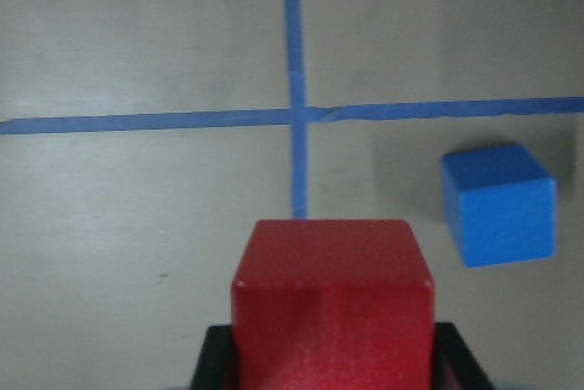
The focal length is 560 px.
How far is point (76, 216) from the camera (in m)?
0.36
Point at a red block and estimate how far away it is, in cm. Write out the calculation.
Position in the image: (331, 296)
Edge pixels: (233, 331), (433, 331)
Span in pixels = 433 - 233 = 200 px
Physical span ~ 4.9 cm
Distance = focal length * physical span / span in pixels = 560 * 4.9 / 200 = 13.7 cm
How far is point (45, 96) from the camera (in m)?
0.33
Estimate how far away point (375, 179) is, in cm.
33.9
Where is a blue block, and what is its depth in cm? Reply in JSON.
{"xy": [498, 190], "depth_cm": 28.5}
